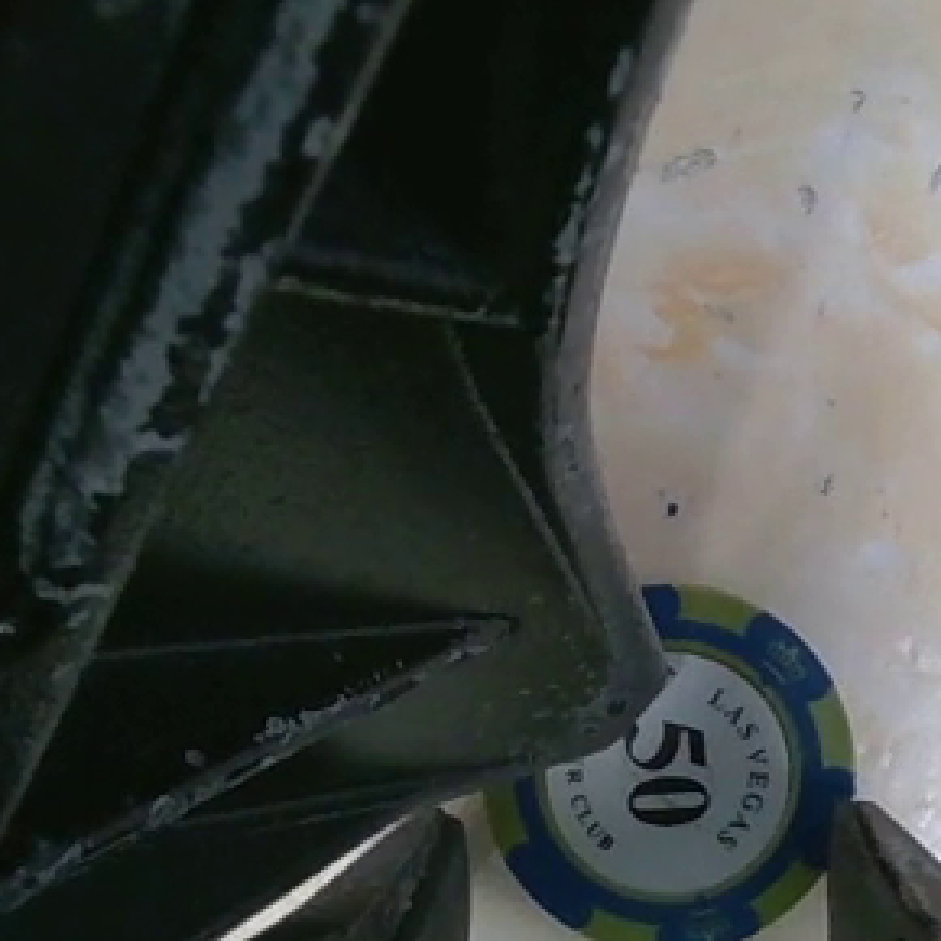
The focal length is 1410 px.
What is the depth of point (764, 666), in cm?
14.9
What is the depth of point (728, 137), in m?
0.149
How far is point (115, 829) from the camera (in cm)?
7.8
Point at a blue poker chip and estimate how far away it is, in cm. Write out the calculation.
Position in the image: (666, 835)
Opposite edges: (581, 933), (802, 640)
Span in the image = √((802 − 581)² + (933 − 640)²) = 367 px
Physical span ≈ 3.9 cm
Depth = focal length × physical span / span in the image = 1410 × 3.9 / 367 = 15.0 cm
